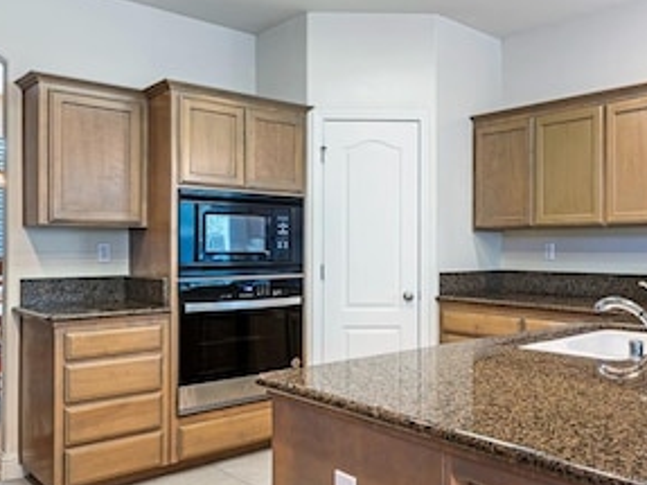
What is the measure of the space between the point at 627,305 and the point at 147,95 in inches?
125

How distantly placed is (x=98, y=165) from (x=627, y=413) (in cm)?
341

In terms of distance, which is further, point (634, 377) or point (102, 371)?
point (102, 371)

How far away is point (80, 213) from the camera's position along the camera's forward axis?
12.8 feet

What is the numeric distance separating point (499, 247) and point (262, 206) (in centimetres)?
170

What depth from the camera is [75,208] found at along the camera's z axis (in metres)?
3.88

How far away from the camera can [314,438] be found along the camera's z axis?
4.91 ft

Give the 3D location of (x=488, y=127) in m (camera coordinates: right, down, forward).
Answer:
(1.12, -0.78, 4.23)

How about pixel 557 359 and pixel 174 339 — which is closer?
pixel 557 359

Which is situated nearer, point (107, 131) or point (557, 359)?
point (557, 359)

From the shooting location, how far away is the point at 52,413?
3.53 m

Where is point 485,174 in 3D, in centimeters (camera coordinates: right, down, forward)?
(111, -46, 424)

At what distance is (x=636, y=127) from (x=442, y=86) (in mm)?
1367

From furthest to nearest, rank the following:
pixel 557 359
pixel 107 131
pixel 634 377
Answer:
pixel 107 131 → pixel 557 359 → pixel 634 377

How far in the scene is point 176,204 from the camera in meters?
3.83

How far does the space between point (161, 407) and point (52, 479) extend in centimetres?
57

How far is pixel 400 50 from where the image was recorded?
13.9 ft

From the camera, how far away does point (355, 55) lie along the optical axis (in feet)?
14.0

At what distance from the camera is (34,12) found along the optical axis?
4.09 meters

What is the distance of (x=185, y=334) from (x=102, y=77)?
5.42 feet

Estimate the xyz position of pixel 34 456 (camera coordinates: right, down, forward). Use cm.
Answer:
(-144, 112, 377)

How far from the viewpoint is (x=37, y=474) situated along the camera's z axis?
376cm

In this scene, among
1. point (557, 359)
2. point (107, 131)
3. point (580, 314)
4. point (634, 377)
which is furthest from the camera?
point (107, 131)
